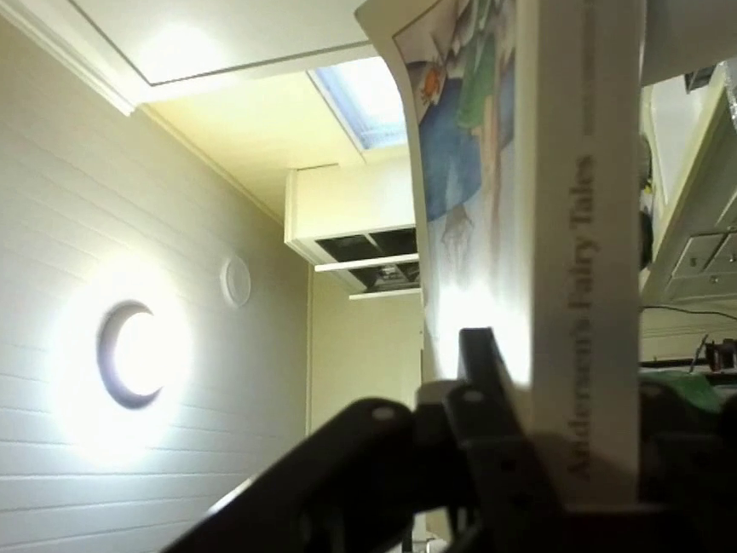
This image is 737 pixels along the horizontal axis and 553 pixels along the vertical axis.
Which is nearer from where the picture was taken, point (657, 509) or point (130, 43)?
point (657, 509)

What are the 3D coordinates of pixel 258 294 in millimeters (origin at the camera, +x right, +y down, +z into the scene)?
(-517, 86, 3023)

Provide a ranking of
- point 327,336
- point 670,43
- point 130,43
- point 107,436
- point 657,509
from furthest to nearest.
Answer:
1. point 327,336
2. point 107,436
3. point 130,43
4. point 670,43
5. point 657,509

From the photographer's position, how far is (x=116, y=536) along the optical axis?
1.974 metres

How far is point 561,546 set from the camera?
0.075 meters

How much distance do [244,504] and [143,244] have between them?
7.233ft

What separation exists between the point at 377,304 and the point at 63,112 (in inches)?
73.11

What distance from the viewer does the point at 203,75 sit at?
1.609 metres

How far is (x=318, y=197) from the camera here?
2.802 metres

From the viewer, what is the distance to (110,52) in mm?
1571

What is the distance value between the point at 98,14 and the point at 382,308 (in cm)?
212.3

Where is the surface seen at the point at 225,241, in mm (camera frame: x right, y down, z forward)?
(-609, -149, 2745)

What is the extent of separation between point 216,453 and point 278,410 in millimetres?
578

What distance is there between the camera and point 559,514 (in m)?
0.083

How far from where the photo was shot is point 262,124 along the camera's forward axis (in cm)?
248.4

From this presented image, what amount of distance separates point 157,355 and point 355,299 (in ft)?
4.552

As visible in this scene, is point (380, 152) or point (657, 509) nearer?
point (657, 509)

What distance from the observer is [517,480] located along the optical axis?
0.298 feet

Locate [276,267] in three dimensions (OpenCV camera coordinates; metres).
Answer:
(-0.460, -0.042, 3.212)

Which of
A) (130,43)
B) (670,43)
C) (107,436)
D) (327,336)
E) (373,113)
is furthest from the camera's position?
(327,336)

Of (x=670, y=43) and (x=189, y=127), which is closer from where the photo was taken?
(x=670, y=43)

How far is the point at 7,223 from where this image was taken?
162.2 cm

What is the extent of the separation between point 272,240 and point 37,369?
5.271 ft
